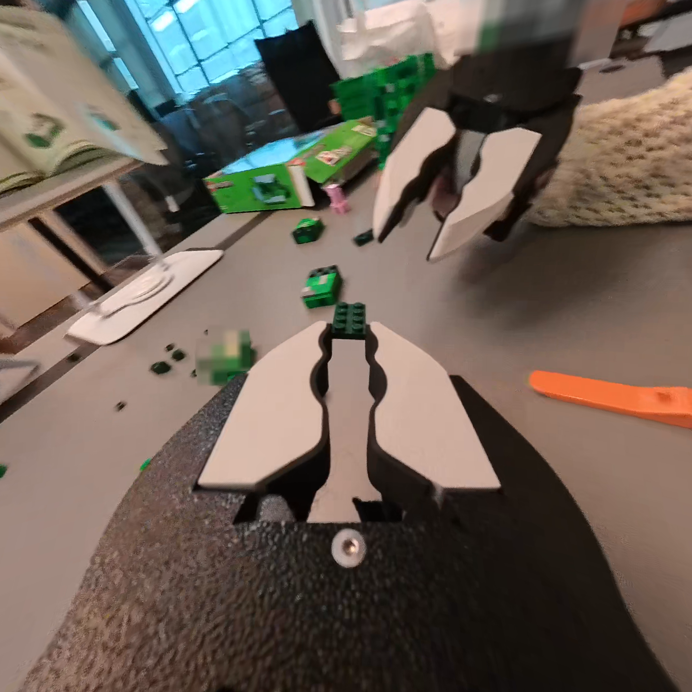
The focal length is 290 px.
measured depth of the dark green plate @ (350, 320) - 140 mm.
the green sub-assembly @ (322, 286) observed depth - 294 mm.
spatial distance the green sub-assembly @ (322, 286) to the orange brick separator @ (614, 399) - 234 mm.
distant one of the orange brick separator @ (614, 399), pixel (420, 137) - Pixel (420, 137).
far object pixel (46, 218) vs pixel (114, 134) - Pixel (46, 218).
